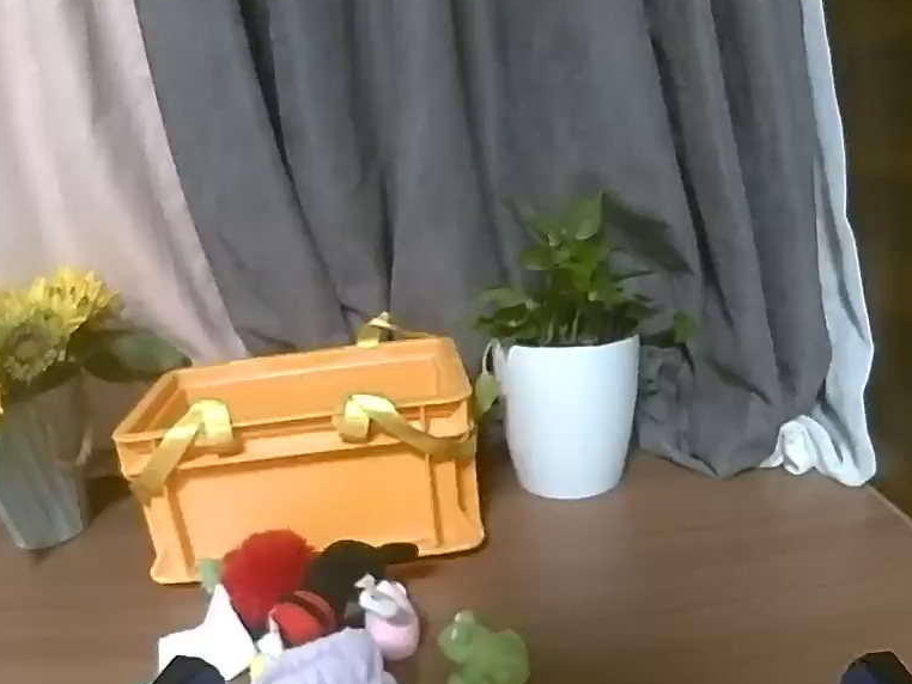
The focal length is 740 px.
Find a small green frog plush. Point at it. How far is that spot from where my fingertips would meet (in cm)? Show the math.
Where the fingertips would meet: pixel (539, 644), depth ≈ 12.9 cm
Small green frog plush: pixel (491, 658), depth ≈ 44.4 cm
Forward = object depth - fingertip depth = 44.4 - 12.9 = 31.5 cm
Right of the fingertips ≈ -2.7 cm
Down from the fingertips ≈ 9.8 cm
Total distance = √(forward² + right² + down²) = √(31.5² + (-2.7)² + 9.8²) = 33.1 cm
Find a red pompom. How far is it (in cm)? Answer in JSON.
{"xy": [271, 561], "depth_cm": 49.0}
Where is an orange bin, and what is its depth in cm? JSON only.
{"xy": [324, 443], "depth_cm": 53.9}
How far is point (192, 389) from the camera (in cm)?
66.4
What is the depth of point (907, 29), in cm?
48.5
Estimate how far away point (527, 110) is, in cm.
68.7
